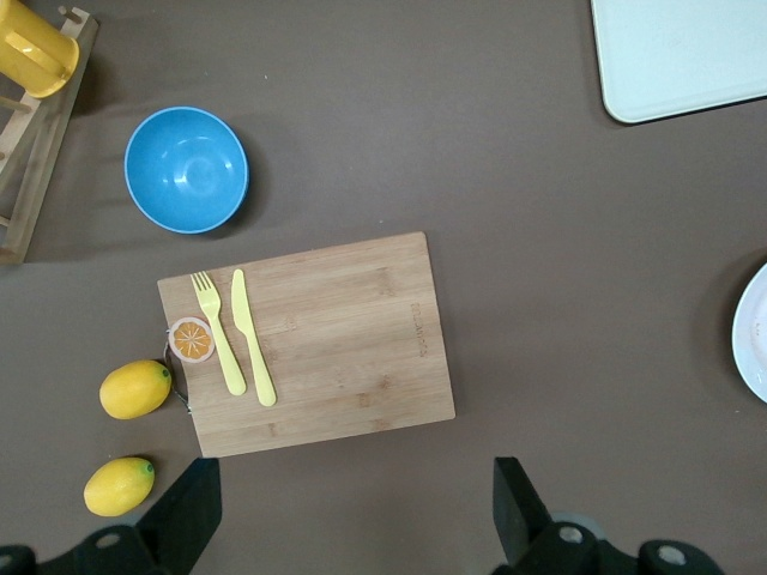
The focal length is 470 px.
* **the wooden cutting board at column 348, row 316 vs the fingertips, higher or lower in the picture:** Higher.
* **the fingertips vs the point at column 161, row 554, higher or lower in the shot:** Higher.
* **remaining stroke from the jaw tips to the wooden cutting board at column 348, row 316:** 40.7 centimeters.
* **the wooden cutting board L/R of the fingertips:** Left.
